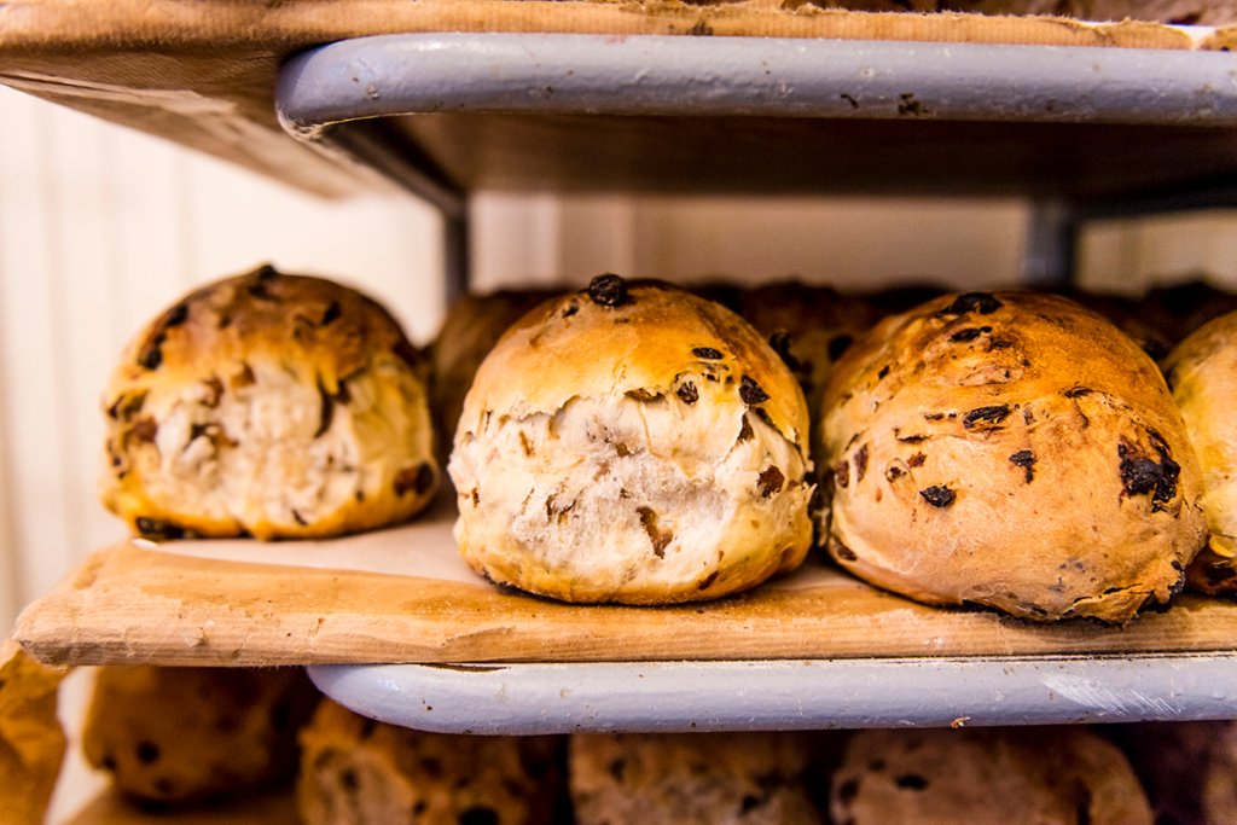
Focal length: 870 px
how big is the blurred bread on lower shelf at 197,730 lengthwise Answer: About 4.0 in
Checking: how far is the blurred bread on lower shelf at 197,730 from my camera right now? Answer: About 15.3 in
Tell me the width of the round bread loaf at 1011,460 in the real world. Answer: About 4.9 in
